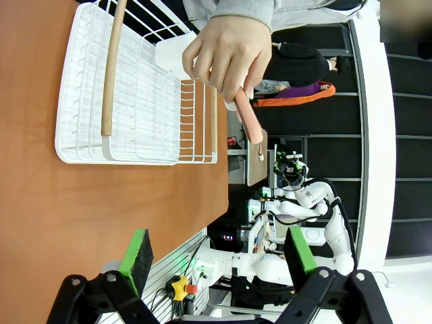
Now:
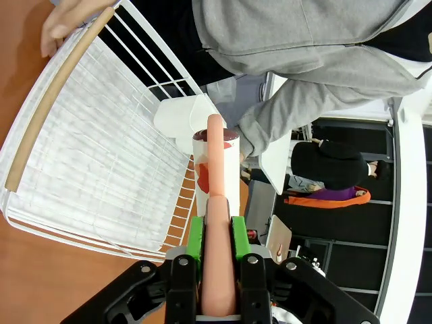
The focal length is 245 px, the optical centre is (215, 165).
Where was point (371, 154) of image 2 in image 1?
[330, 50]
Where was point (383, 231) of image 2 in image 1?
[353, 121]
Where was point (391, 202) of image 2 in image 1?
[356, 93]
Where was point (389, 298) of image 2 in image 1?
[371, 185]
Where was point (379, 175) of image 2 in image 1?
[340, 70]
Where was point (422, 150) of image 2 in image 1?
[380, 43]
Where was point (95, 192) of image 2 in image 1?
[126, 128]
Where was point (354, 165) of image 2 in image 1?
[314, 62]
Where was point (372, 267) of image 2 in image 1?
[349, 155]
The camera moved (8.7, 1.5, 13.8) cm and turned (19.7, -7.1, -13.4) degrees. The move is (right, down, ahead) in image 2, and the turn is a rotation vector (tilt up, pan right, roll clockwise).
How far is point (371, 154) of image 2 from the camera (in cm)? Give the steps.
Same point in image 1: (330, 50)
Lens distortion: too large to triangulate
Depth ≈ 395.6 cm
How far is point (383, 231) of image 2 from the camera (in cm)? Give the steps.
Same point in image 1: (353, 121)
Lens distortion: too large to triangulate
Depth ≈ 357.1 cm
